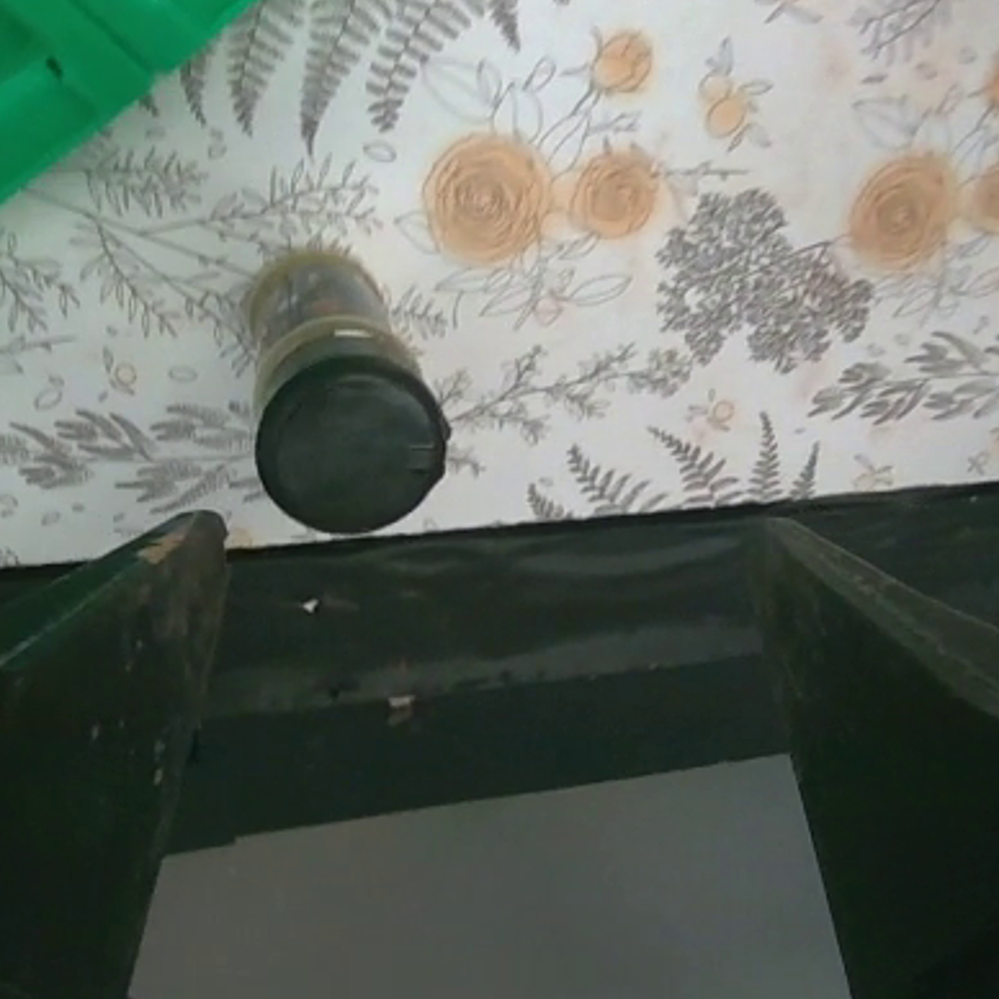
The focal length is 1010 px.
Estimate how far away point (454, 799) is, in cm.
40.1
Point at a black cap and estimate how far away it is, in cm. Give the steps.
Position in the image: (351, 433)
Edges: (285, 511), (418, 378)
Size in the image = √((418 - 285)² + (511 - 378)²) = 188 px
Real size ≈ 4.0 cm
Distance from the camera = focal length × real size / size in the image = 1010 × 4.0 / 188 = 21.5 cm
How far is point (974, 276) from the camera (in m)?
0.362
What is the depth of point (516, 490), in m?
0.351
